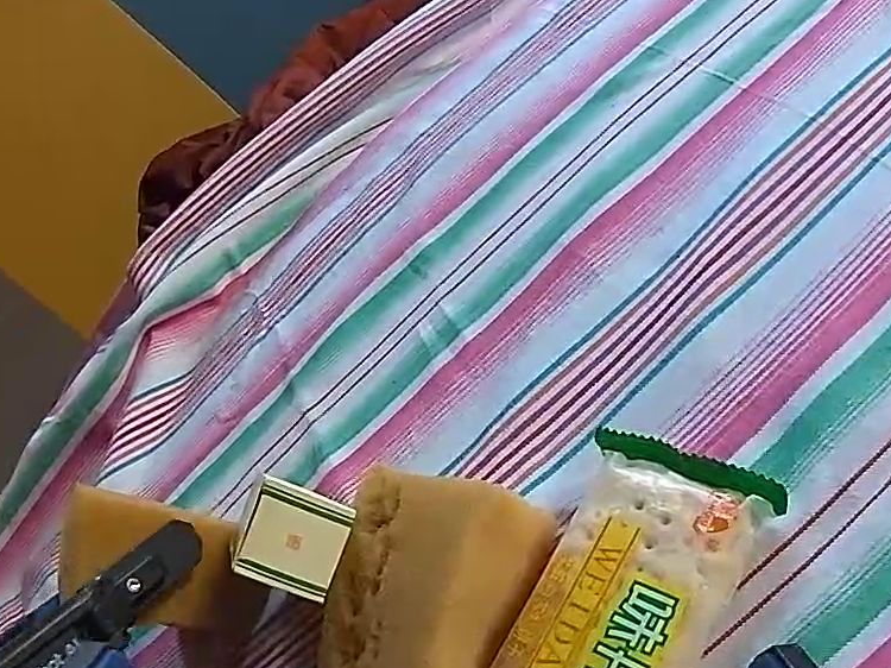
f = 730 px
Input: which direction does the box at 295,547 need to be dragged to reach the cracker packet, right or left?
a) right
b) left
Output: a
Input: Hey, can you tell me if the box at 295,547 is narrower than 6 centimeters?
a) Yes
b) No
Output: a
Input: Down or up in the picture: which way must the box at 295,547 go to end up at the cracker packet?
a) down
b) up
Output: a
